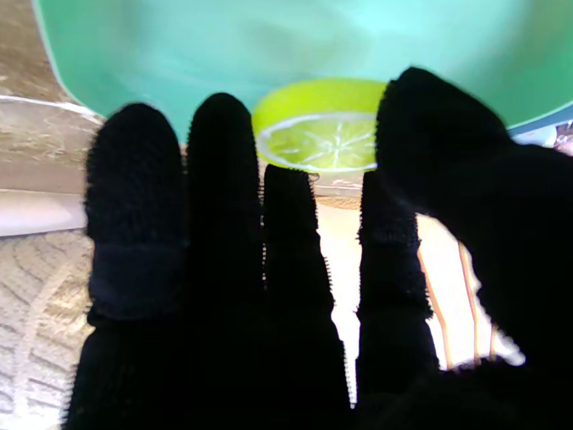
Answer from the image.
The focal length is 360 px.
* **depth of the spot at (170, 95):** 13.7 cm
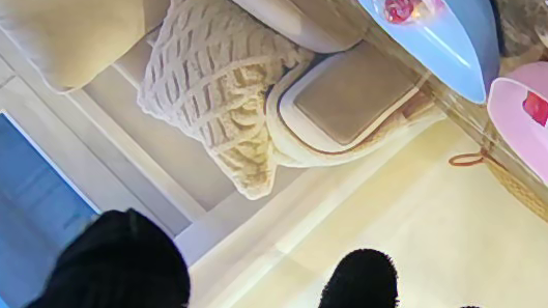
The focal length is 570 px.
* **depth of the blue dish seen at (465, 51):** 28.0 cm
